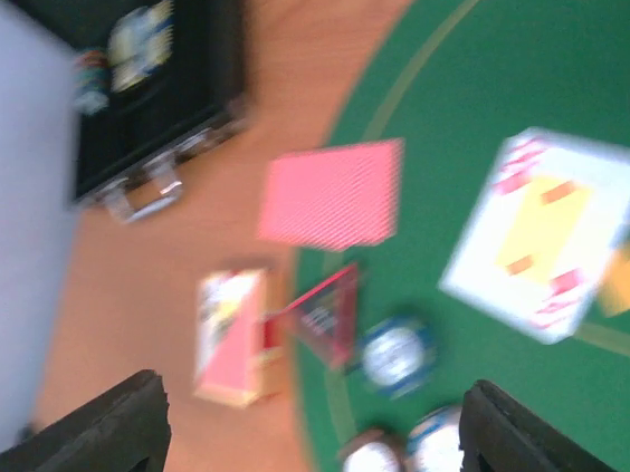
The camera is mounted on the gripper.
What's the range from the camera to pixel (x=143, y=212)? Answer in a sentence.
The camera is 450 mm from pixel (x=143, y=212).
Pixel (x=175, y=113) is how far from pixel (x=69, y=430)? Tell me briefly.
Just about 405 mm.
pixel (x=326, y=411) further from lens than pixel (x=592, y=305)
Return a boolean.
True
